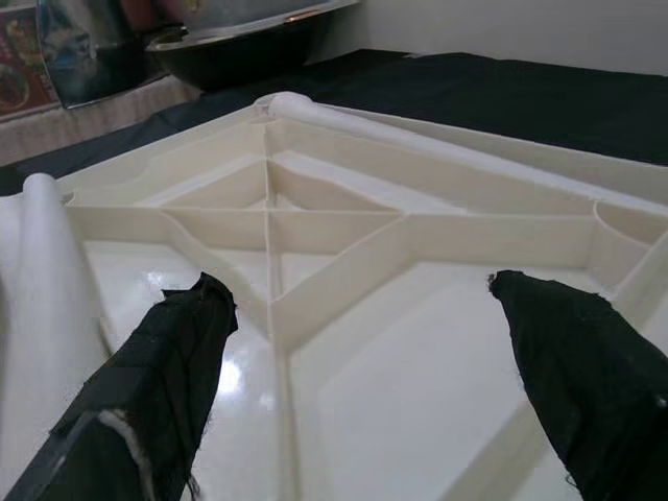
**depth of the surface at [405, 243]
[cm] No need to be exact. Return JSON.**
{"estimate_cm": 21}

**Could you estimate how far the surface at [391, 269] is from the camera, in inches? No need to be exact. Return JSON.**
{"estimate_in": 8}

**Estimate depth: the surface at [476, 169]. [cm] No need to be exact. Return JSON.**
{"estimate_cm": 25}

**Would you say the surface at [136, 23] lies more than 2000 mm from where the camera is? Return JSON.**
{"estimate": false}

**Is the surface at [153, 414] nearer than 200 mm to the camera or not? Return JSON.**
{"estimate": true}

